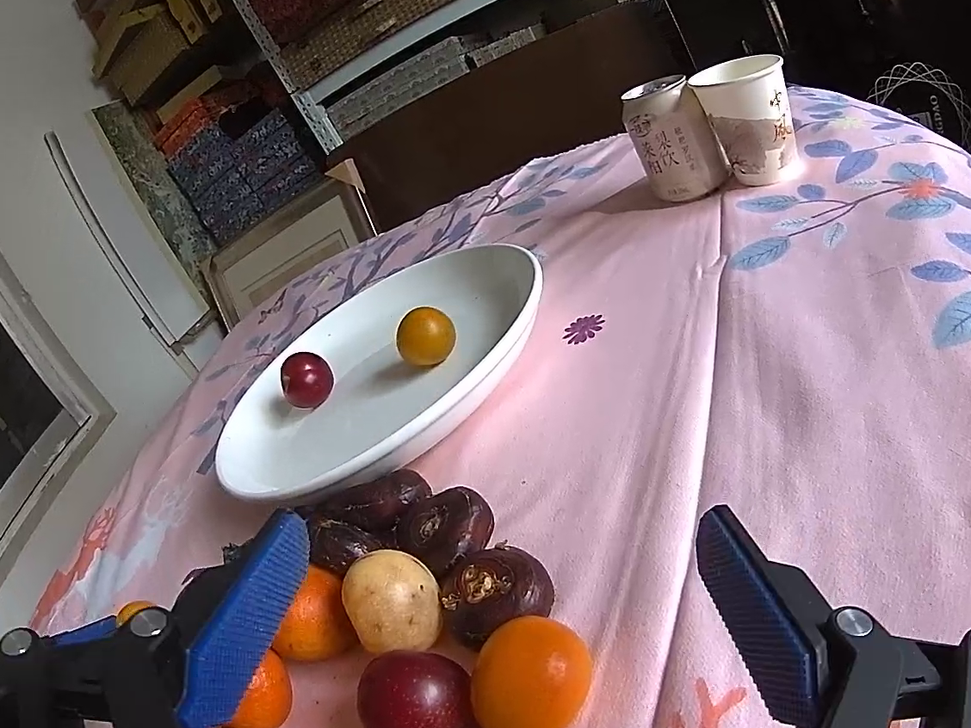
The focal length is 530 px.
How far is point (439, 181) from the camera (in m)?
1.24
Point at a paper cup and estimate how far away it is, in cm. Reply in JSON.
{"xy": [742, 95], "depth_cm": 29.0}
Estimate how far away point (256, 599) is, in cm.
8.2
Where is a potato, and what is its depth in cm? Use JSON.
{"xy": [388, 588], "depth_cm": 17.0}
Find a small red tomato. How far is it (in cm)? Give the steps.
Location: (307, 378)
Opposite edges: (307, 352), (307, 408)
Size in pixels = 408 - 352 = 56 px
Actual size ≈ 4.0 cm
Depth = focal length · actual size / size in pixels = 530 · 4.0 / 56 = 37.9 cm
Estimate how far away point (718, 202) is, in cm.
34.8
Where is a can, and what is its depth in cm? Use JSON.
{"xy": [665, 121], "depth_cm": 33.9}
